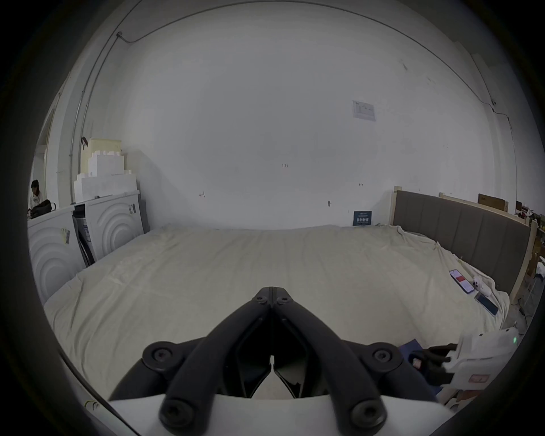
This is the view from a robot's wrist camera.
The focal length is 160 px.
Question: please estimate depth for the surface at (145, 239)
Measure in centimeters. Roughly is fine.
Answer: 87 centimeters

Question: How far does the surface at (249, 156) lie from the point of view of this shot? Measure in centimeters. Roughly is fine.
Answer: 109 centimeters

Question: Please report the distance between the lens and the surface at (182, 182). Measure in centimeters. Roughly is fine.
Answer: 113 centimeters

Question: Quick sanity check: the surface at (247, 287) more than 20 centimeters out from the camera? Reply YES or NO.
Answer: YES

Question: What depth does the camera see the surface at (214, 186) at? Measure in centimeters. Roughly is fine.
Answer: 114 centimeters

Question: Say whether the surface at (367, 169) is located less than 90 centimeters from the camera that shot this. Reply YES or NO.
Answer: NO

